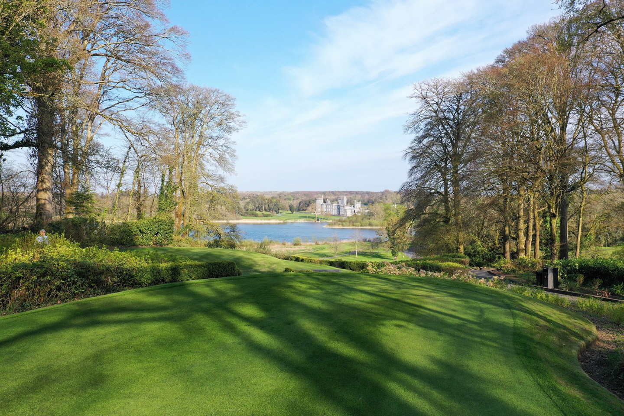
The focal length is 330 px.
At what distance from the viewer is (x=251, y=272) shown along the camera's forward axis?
13938mm

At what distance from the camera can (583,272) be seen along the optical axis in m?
12.8

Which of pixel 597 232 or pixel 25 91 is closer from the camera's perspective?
pixel 25 91

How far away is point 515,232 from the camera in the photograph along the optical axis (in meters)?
25.0

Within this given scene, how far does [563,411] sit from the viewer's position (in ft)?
11.1

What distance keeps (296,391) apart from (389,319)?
2.74 m

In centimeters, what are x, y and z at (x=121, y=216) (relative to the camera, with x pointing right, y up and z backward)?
(-1778, -79, -3066)

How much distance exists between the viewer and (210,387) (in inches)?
134

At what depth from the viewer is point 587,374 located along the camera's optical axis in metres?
4.79

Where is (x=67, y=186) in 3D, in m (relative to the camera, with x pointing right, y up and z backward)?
(-13.55, 1.17, -18.27)

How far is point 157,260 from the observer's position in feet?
33.8

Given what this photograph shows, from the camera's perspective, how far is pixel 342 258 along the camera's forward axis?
45719 millimetres

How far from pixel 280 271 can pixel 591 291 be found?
11.7m

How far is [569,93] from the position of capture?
49.9ft

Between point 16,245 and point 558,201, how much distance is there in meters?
21.7

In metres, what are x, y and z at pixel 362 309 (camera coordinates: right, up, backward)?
(0.95, -1.91, -6.21)

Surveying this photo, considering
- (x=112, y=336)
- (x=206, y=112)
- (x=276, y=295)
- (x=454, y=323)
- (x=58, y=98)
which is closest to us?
(x=112, y=336)

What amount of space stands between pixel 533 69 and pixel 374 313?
1658 cm

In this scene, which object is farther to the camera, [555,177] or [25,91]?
[555,177]

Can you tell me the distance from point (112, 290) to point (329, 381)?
6593 mm

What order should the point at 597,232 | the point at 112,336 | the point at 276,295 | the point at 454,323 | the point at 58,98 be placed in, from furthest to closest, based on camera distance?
the point at 597,232 → the point at 58,98 → the point at 276,295 → the point at 454,323 → the point at 112,336

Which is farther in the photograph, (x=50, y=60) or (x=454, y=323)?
(x=50, y=60)

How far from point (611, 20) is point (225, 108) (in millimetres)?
27362
